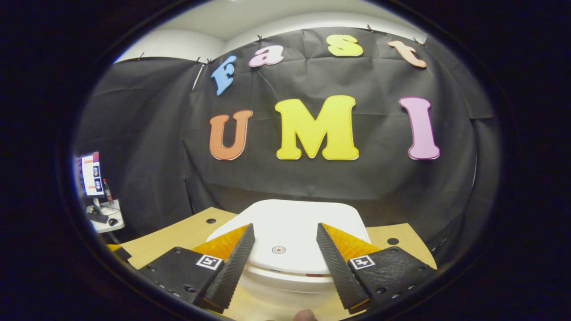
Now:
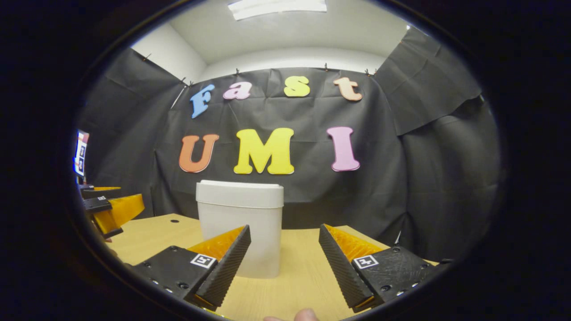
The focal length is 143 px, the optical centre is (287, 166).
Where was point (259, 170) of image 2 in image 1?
[311, 154]
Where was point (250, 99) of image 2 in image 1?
[285, 62]
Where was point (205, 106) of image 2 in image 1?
[230, 79]
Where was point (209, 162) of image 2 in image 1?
[245, 146]
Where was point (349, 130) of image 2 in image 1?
[426, 103]
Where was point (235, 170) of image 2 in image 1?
[279, 155]
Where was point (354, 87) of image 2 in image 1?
[413, 52]
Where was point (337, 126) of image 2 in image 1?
[410, 97]
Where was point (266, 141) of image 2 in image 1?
[317, 114]
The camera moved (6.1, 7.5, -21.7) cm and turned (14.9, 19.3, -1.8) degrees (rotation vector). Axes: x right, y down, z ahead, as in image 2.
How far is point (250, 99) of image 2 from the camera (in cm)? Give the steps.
Match in image 1: (285, 62)
Lens distortion: too large to triangulate
Estimated depth ≈ 89.4 cm
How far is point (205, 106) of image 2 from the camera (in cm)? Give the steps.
Match in image 1: (230, 79)
Lens distortion: too large to triangulate
Estimated depth ≈ 91.2 cm
